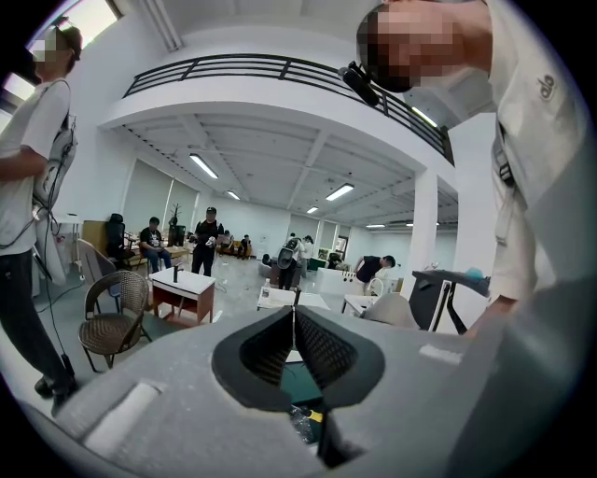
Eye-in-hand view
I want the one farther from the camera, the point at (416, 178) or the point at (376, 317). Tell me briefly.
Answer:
It's the point at (416, 178).
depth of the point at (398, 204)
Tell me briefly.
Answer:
About 11.6 feet.
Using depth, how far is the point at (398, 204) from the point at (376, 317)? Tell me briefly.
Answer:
roughly 12.5 feet
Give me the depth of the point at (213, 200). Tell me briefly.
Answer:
Estimated at 15.9 feet.
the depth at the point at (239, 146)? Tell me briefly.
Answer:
Around 7.7 feet.
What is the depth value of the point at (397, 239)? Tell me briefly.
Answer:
Around 14.8 feet.
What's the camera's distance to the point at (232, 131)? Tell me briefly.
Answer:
That's 6.3 feet.
